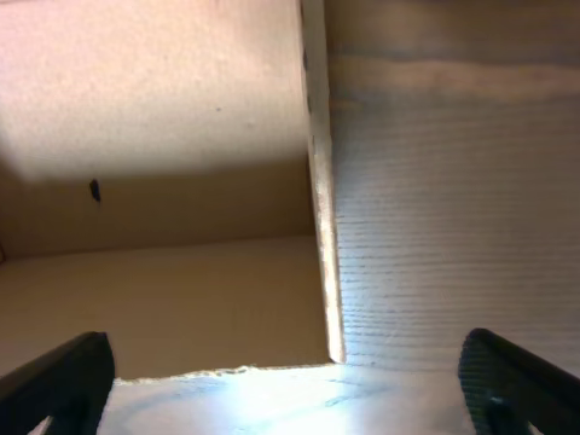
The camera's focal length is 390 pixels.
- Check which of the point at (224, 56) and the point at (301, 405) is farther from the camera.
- the point at (301, 405)
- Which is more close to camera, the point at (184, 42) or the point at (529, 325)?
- the point at (184, 42)
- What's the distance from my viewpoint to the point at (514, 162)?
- about 20.0 centimeters
